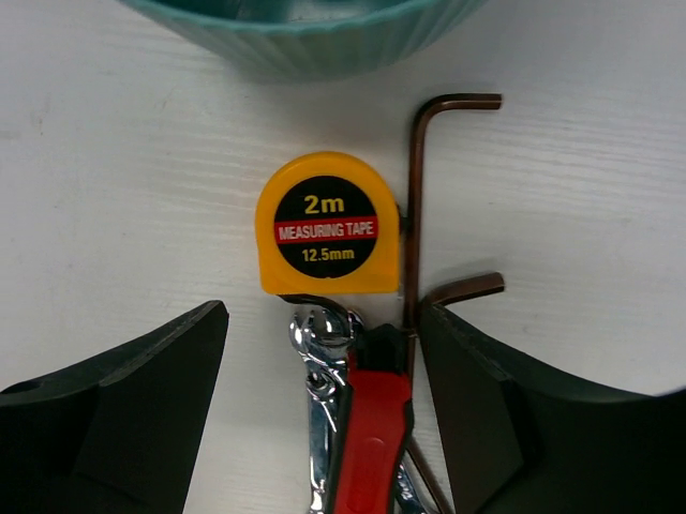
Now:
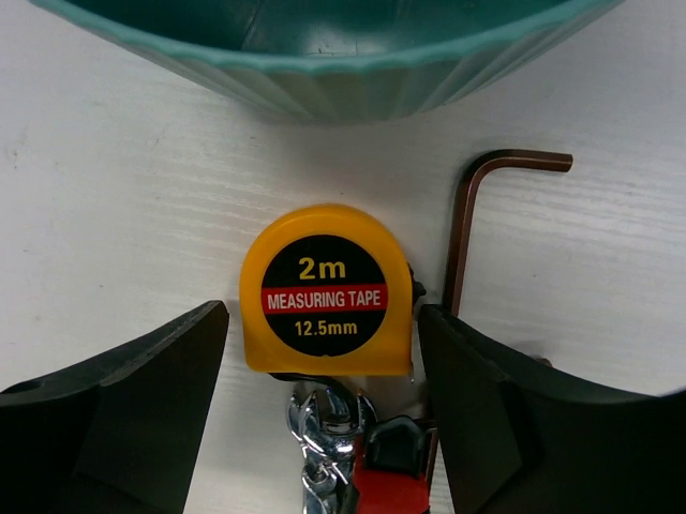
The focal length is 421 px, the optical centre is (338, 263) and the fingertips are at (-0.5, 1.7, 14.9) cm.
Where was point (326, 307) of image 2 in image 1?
[328, 236]
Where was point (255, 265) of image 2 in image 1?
[267, 204]
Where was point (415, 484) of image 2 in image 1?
[399, 379]
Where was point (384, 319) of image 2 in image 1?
[375, 246]
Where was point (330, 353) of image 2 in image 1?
[332, 276]
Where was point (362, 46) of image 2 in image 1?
[335, 13]
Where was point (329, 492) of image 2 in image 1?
[329, 395]
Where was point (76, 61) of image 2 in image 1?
[88, 36]
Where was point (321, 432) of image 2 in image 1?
[319, 345]
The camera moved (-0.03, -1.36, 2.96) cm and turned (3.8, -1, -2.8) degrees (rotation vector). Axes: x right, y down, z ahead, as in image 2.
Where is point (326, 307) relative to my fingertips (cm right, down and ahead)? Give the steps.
In image 1: (328, 236)
Lens distortion: small
Corrected for the turn = (328, 236) rotated by (-3.8, 1, 2.8) degrees = (336, 264)
Shift in y = 264 - 307 = -43 px
Pixels from centre = 264 - 263 = 1 px
Depth = (focal length × move down - pixels from centre × move ahead) / shift = (421 × (-1.36) - 1 × 2.96) / (-43) = (-572.56 - 2.96) / (-43) = -575.52 / (-43) = 13.4 cm
Right of the camera = (x - centre x) × depth / focal length = (326 - 338) × 13.4 / 421 = -0.4 cm
Down from the camera = (y - centre y) × depth / focal length = (307 - 263) × 13.4 / 421 = 1.4 cm
Offset = (right, down, depth) - fingertips = (-0.4, 1.4, 13.4) - (-0.5, 1.7, 14.9) = (0.1, -0.3, -1.5) cm
Would the fingertips close on that exact spot? maybe
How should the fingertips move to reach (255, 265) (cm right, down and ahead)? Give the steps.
In image 1: (267, 204)
Lens distortion: small
Corrected for the turn = (267, 204) rotated by (-3.8, 1, 2.8) degrees = (277, 229)
Shift in y = 229 - 265 = -36 px
Pixels from centre = 229 - 263 = -34 px
Depth = (focal length × move down - pixels from centre × move ahead) / shift = (421 × (-1.36) - (-34) × 2.96) / (-36) = (-572.56 - (-100.64)) / (-36) = -471.92 / (-36) = 13.1 cm
Right of the camera = (x - centre x) × depth / focal length = (255 - 338) × 13.1 / 421 = -2.6 cm
Down from the camera = (y - centre y) × depth / focal length = (265 - 263) × 13.1 / 421 = 0.1 cm
Offset = (right, down, depth) - fingertips = (-2.6, 0.1, 13.1) - (-0.5, 1.7, 14.9) = (-2.1, -1.6, -1.8) cm
Would the fingertips close on that exact spot? no
